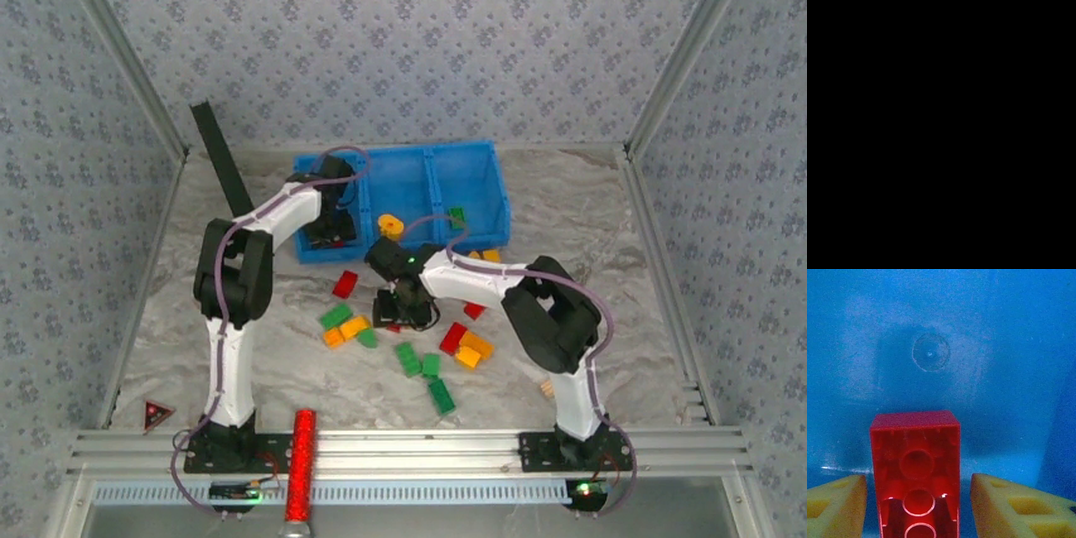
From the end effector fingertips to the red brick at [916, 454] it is 0.02 m.
